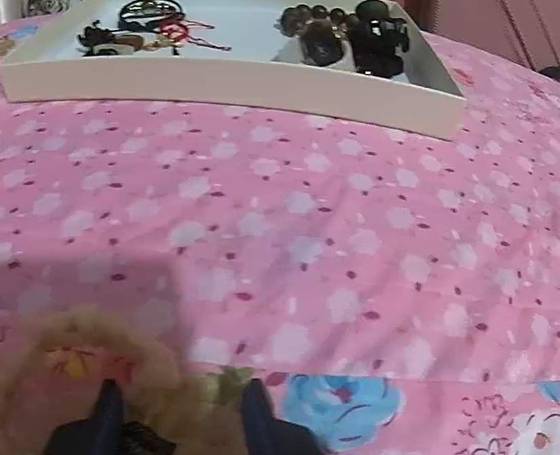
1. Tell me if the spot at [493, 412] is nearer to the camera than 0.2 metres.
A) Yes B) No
A
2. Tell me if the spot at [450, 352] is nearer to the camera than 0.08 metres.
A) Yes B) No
B
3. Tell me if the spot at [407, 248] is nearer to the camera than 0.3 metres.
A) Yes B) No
A
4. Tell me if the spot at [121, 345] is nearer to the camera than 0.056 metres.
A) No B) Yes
A
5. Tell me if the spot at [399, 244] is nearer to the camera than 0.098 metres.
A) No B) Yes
A
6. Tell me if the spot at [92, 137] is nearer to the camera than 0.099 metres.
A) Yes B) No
B
